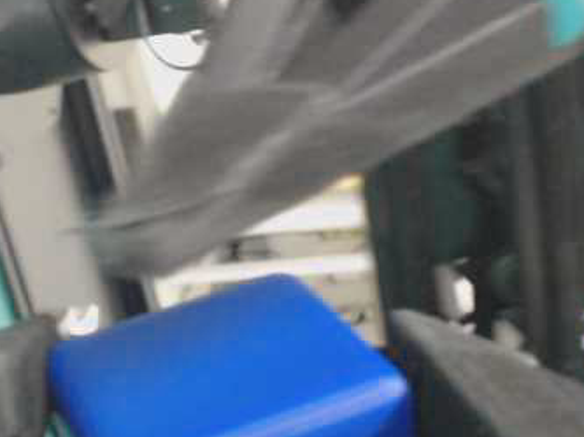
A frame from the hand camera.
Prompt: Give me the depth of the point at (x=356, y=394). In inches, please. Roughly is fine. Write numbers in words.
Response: five inches

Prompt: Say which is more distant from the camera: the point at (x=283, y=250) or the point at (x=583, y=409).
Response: the point at (x=283, y=250)

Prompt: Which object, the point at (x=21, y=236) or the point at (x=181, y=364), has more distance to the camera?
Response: the point at (x=21, y=236)

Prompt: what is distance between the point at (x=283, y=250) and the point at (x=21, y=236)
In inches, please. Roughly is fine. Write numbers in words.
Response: forty-seven inches

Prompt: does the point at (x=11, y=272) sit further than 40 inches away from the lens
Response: no

